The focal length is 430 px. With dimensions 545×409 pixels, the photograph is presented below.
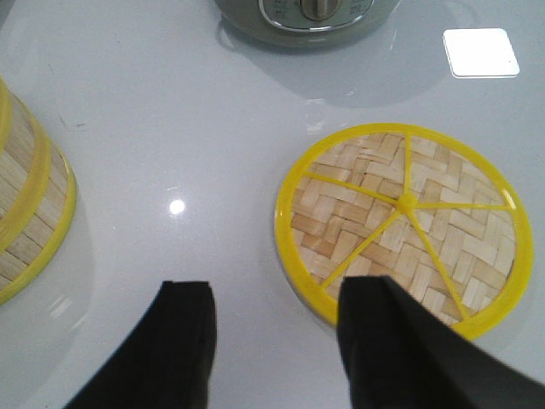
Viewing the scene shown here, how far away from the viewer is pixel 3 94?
33.0cm

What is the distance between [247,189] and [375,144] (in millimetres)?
132

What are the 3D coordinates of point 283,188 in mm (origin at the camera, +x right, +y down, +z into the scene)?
(10, -15, 409)

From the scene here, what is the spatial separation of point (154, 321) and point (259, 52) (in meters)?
0.481

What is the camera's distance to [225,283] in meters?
0.383

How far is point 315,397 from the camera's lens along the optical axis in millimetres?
338

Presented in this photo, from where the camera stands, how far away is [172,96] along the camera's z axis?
495mm

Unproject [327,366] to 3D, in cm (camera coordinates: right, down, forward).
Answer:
(4.4, 12.8, 34.8)

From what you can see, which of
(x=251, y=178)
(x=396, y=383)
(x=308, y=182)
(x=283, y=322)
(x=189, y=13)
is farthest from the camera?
(x=189, y=13)

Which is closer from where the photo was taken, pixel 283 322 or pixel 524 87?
pixel 283 322

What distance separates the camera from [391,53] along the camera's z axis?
1.697 feet

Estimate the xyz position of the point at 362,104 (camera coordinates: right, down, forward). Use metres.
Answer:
(0.101, -0.112, 0.481)

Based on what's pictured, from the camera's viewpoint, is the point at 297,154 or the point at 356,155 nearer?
the point at 356,155

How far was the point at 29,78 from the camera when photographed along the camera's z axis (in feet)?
1.690

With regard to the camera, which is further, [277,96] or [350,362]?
[277,96]

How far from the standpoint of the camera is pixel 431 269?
1.152 feet

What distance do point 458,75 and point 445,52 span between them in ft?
0.129

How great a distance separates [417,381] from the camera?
0.078m

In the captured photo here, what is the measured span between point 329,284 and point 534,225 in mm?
205

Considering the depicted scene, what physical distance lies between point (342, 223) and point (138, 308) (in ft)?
0.625

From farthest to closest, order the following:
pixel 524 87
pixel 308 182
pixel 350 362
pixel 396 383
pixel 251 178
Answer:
pixel 524 87 → pixel 251 178 → pixel 308 182 → pixel 350 362 → pixel 396 383

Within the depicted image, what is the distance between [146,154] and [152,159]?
0.010 metres

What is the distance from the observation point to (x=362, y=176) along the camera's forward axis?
393mm
